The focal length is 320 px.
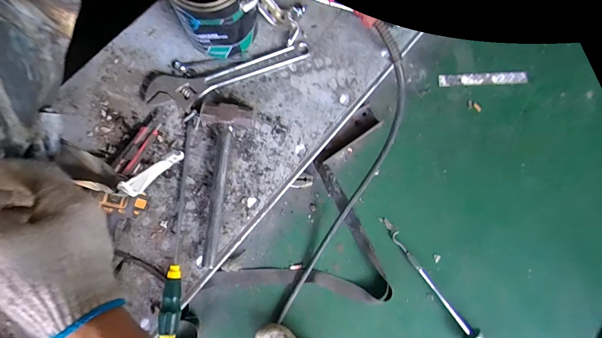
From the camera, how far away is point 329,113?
0.691 metres

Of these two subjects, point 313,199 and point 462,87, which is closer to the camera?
point 313,199

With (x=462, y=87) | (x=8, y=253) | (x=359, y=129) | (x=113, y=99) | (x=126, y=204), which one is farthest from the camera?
(x=462, y=87)

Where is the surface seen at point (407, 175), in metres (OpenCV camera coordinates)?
(0.444, 0.027, 1.324)

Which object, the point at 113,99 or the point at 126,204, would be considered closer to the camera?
the point at 126,204

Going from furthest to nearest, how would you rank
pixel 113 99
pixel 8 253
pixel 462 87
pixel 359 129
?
pixel 462 87, pixel 359 129, pixel 113 99, pixel 8 253

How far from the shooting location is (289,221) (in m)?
1.179

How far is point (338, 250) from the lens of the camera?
3.806 feet

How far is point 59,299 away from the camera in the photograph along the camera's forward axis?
0.203 metres

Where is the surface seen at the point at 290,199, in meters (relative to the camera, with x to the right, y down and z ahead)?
(-0.041, 0.115, 1.195)

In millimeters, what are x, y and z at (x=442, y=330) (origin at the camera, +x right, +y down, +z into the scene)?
(503, 577, 1131)

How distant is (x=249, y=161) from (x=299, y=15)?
348mm

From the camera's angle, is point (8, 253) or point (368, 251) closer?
point (8, 253)

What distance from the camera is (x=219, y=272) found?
43.39 inches

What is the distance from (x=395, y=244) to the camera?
1.178m

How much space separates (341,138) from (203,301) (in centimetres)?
76.7

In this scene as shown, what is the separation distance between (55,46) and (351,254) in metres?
1.040

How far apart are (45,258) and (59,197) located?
49 mm

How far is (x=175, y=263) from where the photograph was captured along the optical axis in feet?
1.956

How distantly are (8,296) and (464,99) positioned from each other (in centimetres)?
153.1

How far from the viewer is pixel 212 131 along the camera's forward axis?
2.189ft

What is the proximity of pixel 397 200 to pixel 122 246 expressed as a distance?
36.38 inches

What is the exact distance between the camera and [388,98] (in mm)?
1239
